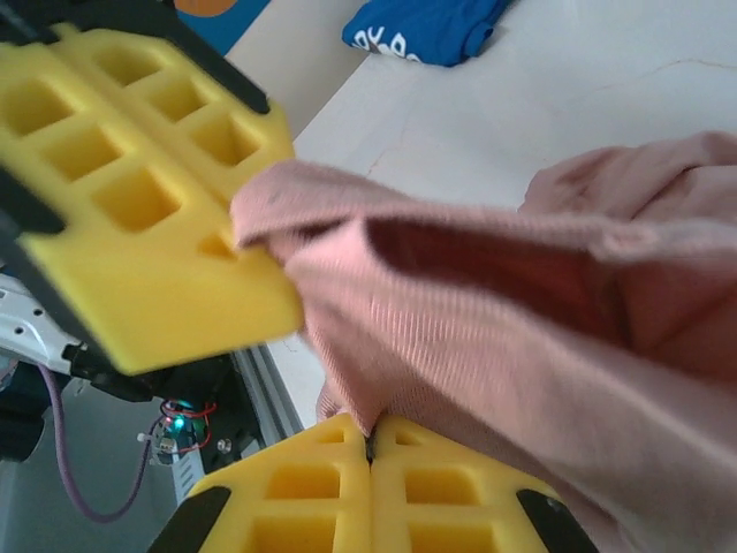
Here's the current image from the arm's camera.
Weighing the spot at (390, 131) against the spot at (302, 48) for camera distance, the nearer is the spot at (390, 131).
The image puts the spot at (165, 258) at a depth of 67 millimetres.
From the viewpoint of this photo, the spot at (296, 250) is 72 millimetres away.
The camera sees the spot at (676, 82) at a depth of 322 millimetres.
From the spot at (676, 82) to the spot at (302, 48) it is 483 millimetres.
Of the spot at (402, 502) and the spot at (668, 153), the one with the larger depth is the spot at (668, 153).
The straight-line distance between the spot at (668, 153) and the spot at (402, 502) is 269 millimetres.
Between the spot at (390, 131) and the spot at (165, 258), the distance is 478 millimetres.
